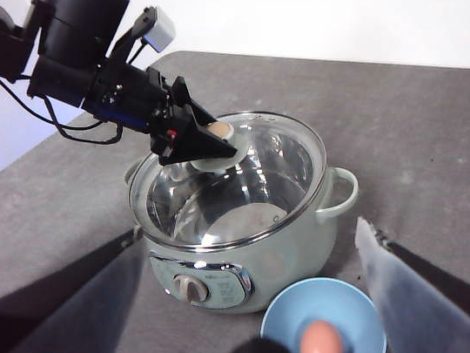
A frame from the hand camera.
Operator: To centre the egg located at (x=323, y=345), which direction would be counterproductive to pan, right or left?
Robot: left
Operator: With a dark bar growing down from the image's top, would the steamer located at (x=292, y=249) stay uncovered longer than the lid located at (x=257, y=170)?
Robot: yes
